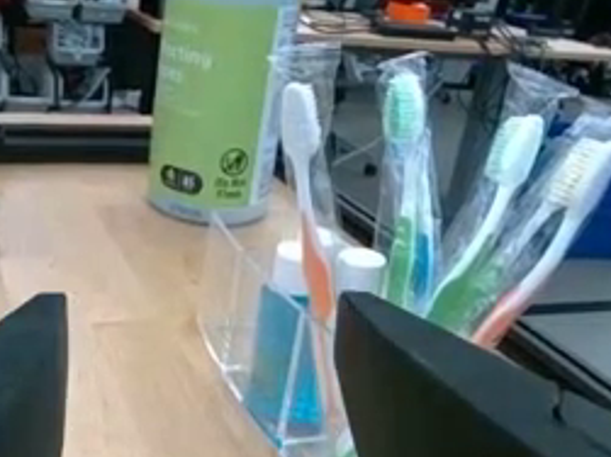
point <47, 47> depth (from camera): 93 inches
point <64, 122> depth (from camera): 32 inches
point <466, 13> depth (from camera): 128 inches
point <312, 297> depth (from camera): 14 inches
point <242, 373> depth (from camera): 17 inches
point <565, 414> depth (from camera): 3 inches
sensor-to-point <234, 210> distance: 26 inches
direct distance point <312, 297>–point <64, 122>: 22 inches
